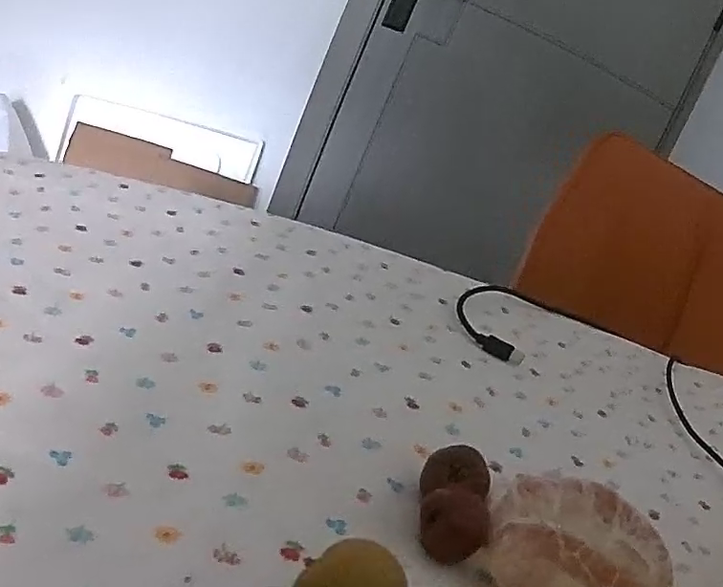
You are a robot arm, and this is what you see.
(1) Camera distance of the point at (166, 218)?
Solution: Approx. 41.4 centimeters.
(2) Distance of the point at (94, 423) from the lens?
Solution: Approx. 22.0 centimeters.
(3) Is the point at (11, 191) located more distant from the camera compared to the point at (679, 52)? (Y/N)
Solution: N.
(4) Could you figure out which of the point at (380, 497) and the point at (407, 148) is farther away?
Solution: The point at (407, 148).
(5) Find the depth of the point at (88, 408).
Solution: Approx. 22.6 centimeters.
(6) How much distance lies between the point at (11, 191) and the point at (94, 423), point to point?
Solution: Approx. 21.5 centimeters.
